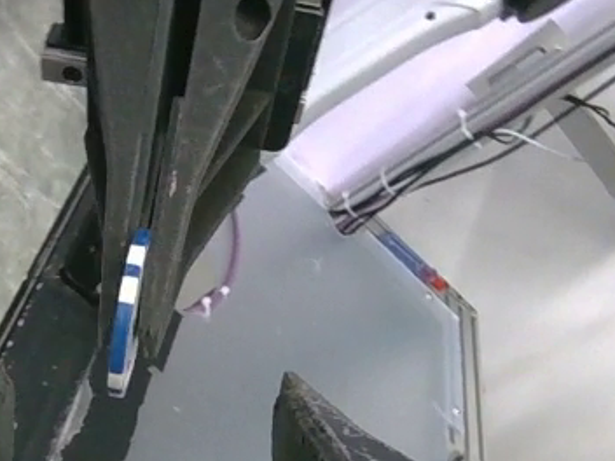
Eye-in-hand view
Query: How far is the chip at pixel column 130, row 308 from pixel column 582, row 419, in cm?
Result: approximately 156.0 cm
Query: Which one is deeper in the image, pixel column 600, row 348 or the chip at pixel column 130, row 308?
Result: pixel column 600, row 348
Query: please estimate depth for pixel column 582, row 419
(in cm)
Result: approximately 156.7 cm
Query: Quick one: how much further out is pixel column 498, row 309 than pixel column 91, row 369, in cm?
Result: approximately 84.0 cm
